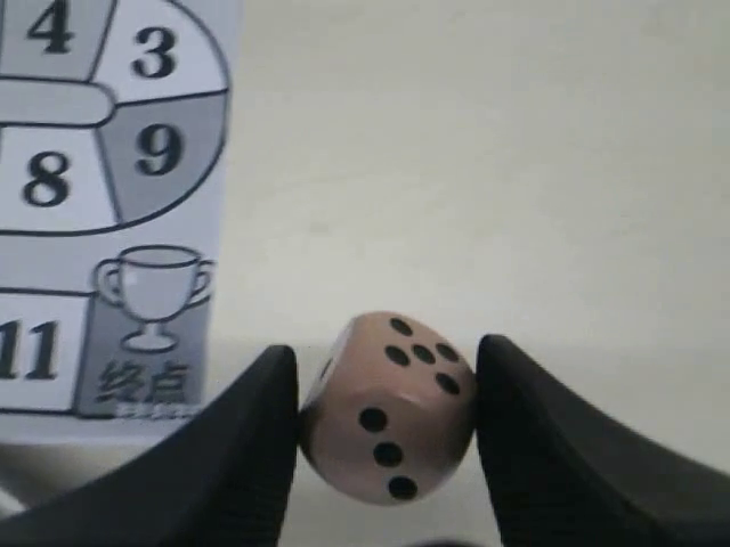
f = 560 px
Hey, which is nearer the camera, the spot at x=49, y=148 or the die @ x=388, y=408?
=> The die @ x=388, y=408
